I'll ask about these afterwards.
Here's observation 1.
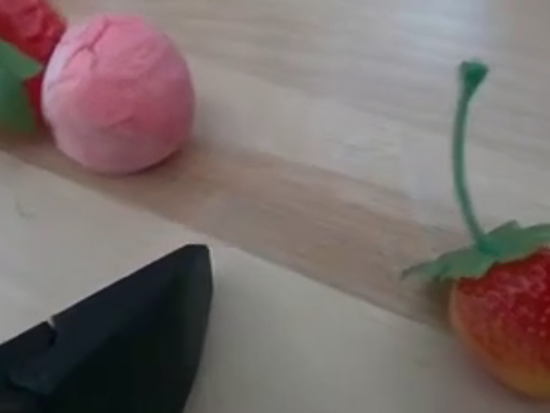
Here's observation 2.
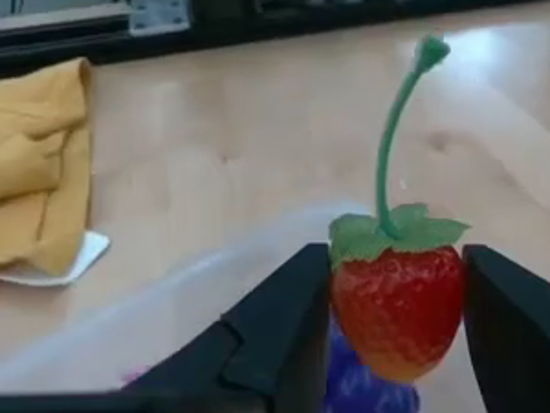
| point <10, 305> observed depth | 28.8 cm |
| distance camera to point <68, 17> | 58.5 cm |
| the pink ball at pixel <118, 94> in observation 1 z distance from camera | 12.3 cm |
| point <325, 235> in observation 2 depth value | 30.4 cm |
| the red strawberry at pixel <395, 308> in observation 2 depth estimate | 9.6 cm |
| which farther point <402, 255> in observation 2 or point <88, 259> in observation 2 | point <88, 259> in observation 2 |
